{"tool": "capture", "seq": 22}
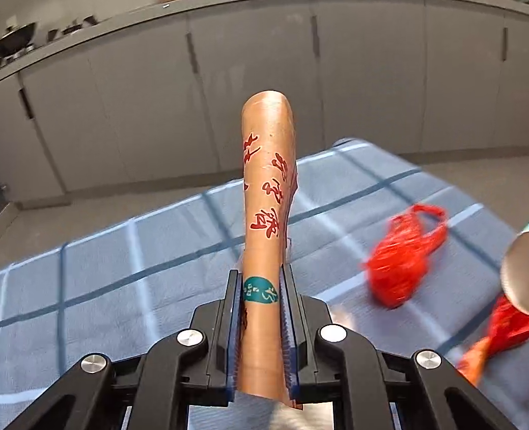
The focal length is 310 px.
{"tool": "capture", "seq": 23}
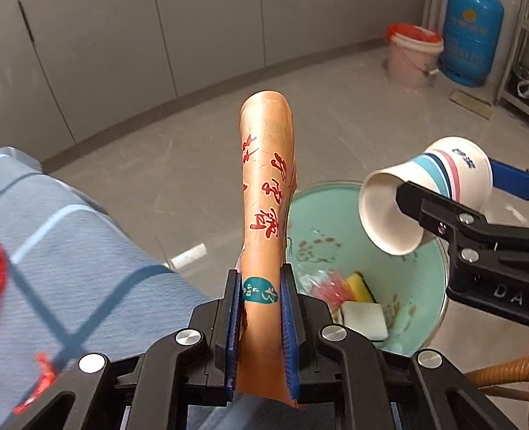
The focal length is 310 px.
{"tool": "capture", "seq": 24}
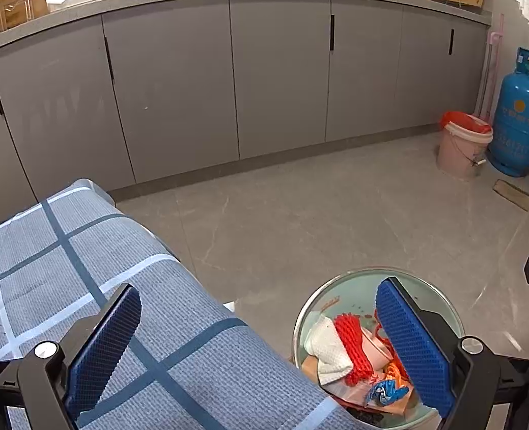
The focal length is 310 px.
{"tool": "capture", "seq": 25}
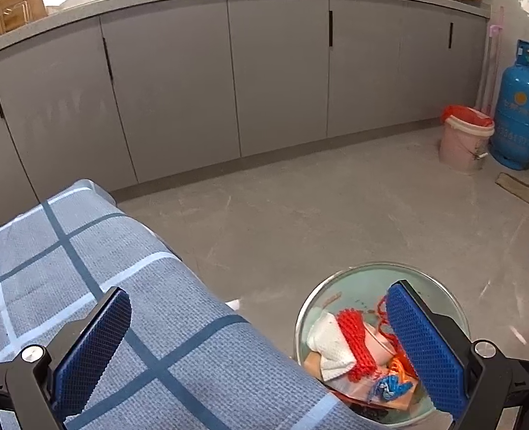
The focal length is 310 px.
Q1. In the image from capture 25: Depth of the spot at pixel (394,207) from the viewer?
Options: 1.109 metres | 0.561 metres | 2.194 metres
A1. 1.109 metres

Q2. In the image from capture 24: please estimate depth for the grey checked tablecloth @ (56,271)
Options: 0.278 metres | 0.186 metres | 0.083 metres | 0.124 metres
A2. 0.278 metres

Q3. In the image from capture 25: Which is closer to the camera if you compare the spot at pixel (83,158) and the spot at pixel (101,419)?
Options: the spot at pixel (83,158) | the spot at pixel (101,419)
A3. the spot at pixel (101,419)

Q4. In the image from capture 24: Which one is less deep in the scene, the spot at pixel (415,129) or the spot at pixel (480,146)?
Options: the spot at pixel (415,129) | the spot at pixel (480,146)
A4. the spot at pixel (480,146)

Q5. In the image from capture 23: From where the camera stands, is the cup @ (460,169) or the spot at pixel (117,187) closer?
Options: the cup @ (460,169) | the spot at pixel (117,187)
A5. the cup @ (460,169)

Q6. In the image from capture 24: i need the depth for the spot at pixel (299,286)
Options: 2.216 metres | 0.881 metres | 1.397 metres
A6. 0.881 metres

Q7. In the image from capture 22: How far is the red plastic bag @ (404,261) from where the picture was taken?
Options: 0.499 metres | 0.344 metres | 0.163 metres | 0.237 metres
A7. 0.237 metres

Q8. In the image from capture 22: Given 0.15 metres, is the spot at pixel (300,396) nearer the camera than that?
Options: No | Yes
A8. Yes

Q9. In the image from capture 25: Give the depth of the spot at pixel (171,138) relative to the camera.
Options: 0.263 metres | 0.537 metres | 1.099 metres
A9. 1.099 metres

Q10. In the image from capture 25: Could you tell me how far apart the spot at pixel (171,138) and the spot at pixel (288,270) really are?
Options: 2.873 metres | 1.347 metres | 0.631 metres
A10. 0.631 metres

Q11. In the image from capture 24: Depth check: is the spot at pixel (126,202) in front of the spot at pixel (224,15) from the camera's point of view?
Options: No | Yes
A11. No

